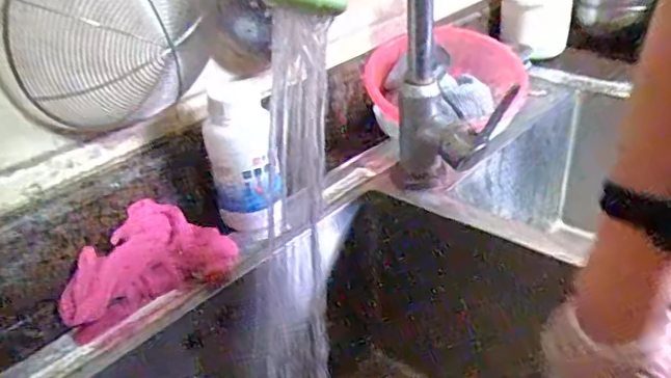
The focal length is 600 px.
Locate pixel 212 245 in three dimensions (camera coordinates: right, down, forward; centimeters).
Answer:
(-10.4, 4.8, 50.5)

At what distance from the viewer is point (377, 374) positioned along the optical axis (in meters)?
0.58

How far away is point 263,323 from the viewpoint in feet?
1.80

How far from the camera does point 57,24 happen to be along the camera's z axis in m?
0.37

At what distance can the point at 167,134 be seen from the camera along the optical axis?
51.9 cm

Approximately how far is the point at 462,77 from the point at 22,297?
19.25 inches

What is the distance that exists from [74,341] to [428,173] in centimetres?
34.4

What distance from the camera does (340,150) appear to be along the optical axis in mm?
683

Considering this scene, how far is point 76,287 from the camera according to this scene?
1.494ft

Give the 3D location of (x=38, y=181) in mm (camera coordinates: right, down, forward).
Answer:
(-224, -6, 453)

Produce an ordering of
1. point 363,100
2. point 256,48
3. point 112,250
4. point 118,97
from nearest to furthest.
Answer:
point 118,97
point 112,250
point 256,48
point 363,100

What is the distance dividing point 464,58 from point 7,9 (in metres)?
0.49

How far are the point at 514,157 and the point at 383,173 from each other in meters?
0.17

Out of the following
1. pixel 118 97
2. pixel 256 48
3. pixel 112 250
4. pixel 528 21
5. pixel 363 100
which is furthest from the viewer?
pixel 528 21

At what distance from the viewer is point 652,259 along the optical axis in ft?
1.25

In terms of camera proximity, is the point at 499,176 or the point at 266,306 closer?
the point at 266,306

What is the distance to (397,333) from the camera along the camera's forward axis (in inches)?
22.56

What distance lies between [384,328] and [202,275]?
18.7 cm

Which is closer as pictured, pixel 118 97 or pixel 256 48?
pixel 118 97

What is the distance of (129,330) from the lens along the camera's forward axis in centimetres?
44.3

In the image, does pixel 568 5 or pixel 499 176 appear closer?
pixel 499 176

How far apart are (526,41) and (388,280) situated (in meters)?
0.46

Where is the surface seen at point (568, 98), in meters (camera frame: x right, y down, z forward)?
(0.294, -0.115, 0.758)
